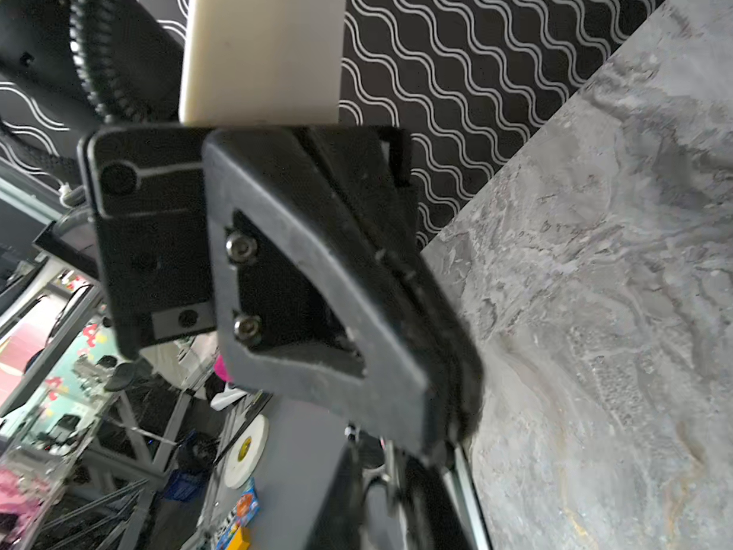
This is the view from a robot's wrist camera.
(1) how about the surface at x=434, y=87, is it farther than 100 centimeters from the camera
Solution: No.
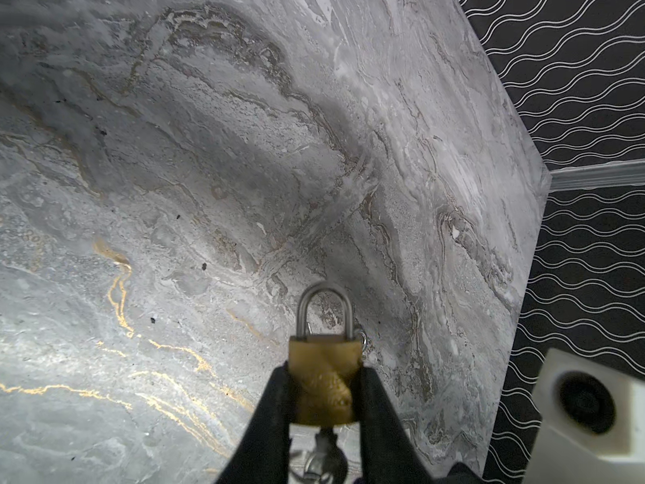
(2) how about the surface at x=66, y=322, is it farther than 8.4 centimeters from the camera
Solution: Yes.
